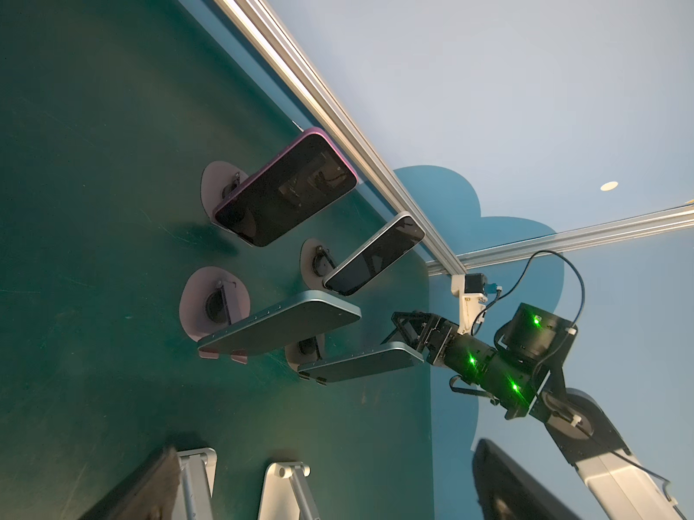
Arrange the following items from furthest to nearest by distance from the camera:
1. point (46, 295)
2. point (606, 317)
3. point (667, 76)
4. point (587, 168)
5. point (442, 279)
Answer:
point (442, 279), point (606, 317), point (587, 168), point (667, 76), point (46, 295)

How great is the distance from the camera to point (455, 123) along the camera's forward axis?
0.49 meters

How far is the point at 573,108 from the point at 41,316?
2.145 ft

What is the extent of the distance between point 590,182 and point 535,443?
514mm

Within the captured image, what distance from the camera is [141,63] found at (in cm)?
29.5

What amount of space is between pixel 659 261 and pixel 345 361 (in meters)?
0.74

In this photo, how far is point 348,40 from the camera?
38.8 centimetres

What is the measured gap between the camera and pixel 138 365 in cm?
23.6

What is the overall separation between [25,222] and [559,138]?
0.67m

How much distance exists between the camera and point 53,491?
0.18 meters

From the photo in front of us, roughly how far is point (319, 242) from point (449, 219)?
377mm

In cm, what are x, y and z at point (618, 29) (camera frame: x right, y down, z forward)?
(30.6, -24.2, 38.1)

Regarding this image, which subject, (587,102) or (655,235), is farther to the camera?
(655,235)

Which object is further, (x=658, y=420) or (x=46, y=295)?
(x=658, y=420)

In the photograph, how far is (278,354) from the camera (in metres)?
0.36

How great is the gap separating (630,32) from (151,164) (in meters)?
0.55

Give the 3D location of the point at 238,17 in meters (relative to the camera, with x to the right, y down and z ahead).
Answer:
(-0.113, -0.230, 0.314)

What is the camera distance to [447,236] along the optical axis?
2.549ft

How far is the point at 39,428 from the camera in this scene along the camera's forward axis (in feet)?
0.59

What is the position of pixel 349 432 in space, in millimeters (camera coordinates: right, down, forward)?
(4, 262, 452)

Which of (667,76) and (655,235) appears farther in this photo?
(655,235)

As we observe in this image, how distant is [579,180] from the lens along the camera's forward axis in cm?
59.1

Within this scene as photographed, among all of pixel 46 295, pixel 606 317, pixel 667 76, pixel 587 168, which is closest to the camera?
pixel 46 295
